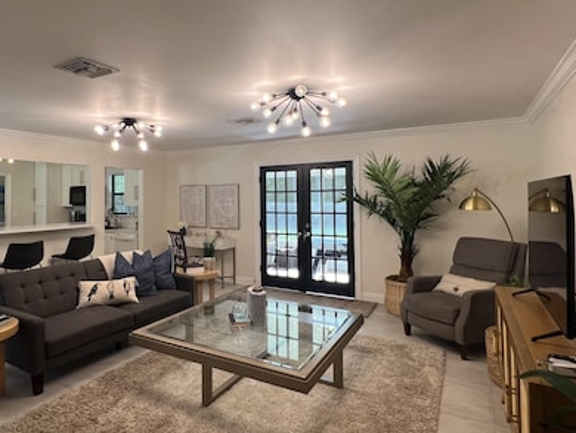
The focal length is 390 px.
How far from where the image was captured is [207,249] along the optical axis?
619 centimetres

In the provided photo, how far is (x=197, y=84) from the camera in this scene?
9.39 feet

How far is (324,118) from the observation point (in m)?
3.34

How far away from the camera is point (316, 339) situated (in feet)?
9.94

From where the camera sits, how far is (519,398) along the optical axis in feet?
7.45

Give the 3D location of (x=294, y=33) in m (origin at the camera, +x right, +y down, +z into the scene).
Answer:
(0.02, -1.01, 2.08)

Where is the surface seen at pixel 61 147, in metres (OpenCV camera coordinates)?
(-3.26, -0.99, 5.03)

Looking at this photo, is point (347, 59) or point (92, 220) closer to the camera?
point (347, 59)

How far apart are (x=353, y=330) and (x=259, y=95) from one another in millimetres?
2046

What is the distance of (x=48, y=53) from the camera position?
6.89ft

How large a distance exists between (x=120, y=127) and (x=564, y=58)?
383 centimetres

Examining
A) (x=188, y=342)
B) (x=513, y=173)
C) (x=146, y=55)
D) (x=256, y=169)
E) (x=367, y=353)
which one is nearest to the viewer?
(x=146, y=55)

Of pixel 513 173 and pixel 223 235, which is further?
pixel 223 235

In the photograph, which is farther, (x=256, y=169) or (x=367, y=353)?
(x=256, y=169)

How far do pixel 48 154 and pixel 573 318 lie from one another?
5.56 m

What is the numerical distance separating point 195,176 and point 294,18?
17.3ft

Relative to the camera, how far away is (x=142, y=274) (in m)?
3.95

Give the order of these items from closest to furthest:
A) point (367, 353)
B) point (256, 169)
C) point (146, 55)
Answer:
point (146, 55) → point (367, 353) → point (256, 169)

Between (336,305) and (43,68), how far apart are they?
4467mm

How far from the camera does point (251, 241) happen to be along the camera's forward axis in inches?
255

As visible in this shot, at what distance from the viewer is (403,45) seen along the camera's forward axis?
2.36 metres

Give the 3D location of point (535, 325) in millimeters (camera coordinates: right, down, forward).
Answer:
(1383, 610, 2568)

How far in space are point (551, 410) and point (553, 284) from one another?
104cm
